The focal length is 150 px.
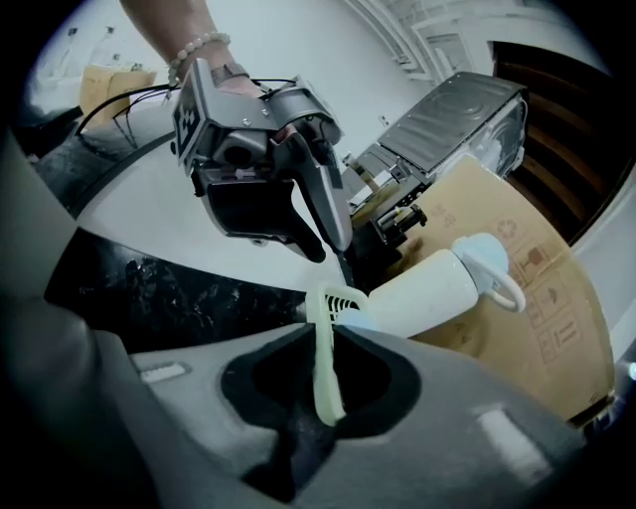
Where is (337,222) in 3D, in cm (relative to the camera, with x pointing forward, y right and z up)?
(12.5, 1.5, 2.4)

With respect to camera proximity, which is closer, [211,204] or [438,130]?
[211,204]

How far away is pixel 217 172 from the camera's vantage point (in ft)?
0.341

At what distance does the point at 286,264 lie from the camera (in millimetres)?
186

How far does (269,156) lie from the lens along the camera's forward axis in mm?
121

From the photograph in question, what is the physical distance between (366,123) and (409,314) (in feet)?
9.281

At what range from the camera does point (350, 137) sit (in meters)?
2.092

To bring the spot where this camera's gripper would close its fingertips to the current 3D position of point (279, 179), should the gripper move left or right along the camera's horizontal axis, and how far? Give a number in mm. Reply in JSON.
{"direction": "left", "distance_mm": 35}

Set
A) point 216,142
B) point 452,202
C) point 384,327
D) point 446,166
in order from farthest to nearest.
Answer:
point 446,166, point 452,202, point 384,327, point 216,142

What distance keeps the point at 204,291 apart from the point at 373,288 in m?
0.257

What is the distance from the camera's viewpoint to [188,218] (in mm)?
132

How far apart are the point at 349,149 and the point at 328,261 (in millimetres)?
2699

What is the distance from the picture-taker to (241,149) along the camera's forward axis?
85mm

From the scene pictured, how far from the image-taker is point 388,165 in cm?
72.6

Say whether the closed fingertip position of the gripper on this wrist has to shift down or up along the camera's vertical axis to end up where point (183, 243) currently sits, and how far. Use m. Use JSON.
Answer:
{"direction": "up", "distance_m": 0.061}

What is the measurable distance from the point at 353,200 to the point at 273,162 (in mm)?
275

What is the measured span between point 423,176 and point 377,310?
0.677 m

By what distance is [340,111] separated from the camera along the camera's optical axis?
1.761m

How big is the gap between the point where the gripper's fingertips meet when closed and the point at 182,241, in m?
0.141

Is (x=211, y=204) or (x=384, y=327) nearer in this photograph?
(x=211, y=204)

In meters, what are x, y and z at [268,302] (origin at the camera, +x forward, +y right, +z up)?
(0.132, -0.048, -0.048)

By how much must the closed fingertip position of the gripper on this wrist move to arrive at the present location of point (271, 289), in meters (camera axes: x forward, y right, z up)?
(0.035, -0.040, 0.015)

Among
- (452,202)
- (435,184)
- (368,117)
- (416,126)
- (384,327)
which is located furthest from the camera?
(368,117)

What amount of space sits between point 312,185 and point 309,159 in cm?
2.2

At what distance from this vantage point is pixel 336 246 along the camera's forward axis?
0.436 ft

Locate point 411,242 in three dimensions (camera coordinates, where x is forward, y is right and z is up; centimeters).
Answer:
(28.6, 19.2, 1.9)

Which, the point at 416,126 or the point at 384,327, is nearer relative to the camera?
the point at 384,327
